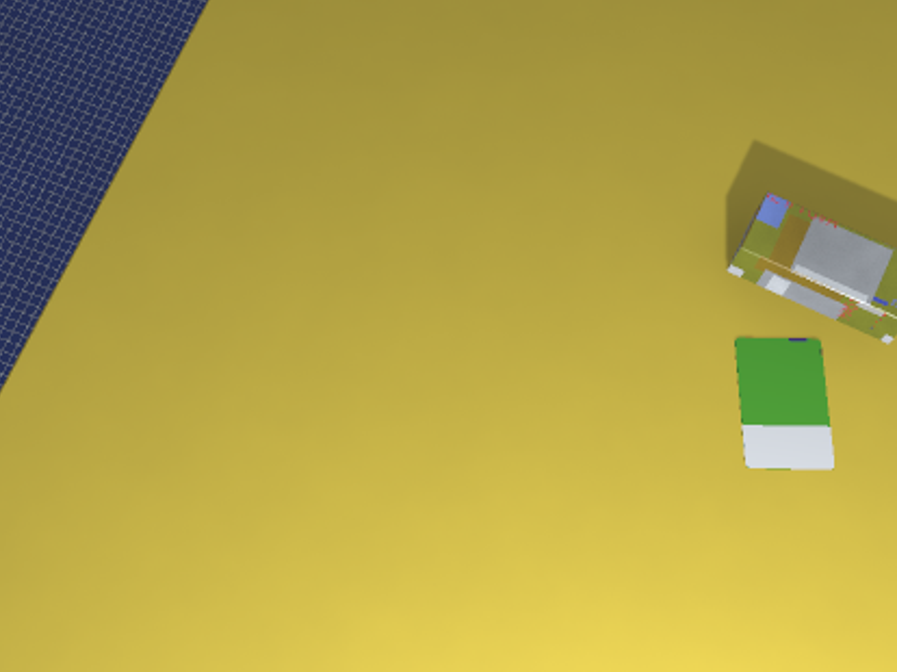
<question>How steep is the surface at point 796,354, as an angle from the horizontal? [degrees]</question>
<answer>0</answer>
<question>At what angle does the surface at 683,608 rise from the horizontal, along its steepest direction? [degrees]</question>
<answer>0</answer>
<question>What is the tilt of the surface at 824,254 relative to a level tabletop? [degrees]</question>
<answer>0</answer>
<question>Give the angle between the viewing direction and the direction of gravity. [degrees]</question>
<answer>24</answer>
